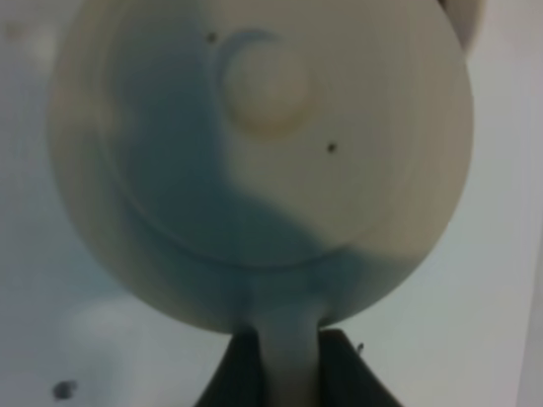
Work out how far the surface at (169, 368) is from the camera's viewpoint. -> About 23.3 centimeters
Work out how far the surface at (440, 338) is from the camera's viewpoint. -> About 37.7 centimeters
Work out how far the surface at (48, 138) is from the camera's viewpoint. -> About 17.4 centimeters
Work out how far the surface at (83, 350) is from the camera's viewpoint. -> About 20.4 centimeters
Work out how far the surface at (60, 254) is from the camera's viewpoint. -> About 18.8 centimeters
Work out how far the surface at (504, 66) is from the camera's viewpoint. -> About 33.8 centimeters
